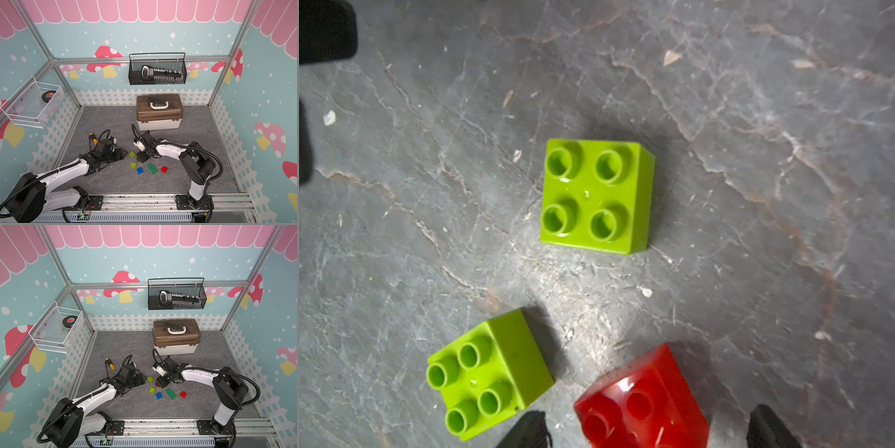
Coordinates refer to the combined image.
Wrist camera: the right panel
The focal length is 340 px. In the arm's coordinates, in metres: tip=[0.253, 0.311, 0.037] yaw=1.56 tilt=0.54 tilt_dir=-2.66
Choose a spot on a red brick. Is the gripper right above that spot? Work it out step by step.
Red brick: pixel (640, 427)
Where the gripper would land: (650, 431)
Gap right in the picture ≈ -0.003 m
Gap up in the picture ≈ 0.000 m
Picture right, in the arm's axes = (cos(yaw), sin(yaw)) = (cos(1.56), sin(1.56)) = (0.011, 1.000)
Picture up, in the arm's axes = (-sin(yaw), cos(yaw)) = (-1.000, 0.011)
Move = gap right * picture right + gap up * picture up = -0.003 * (0.011, 1.000) + 0.000 * (-1.000, 0.011) = (0.000, -0.003) m
Target = tip + move = (0.253, 0.311) + (0.000, -0.003) = (0.253, 0.308) m
Length of the move = sqrt(0.000^2 + (-0.003)^2) = 0.003 m
Lined up (within 0.02 m)? 0.003 < 0.02, so yes
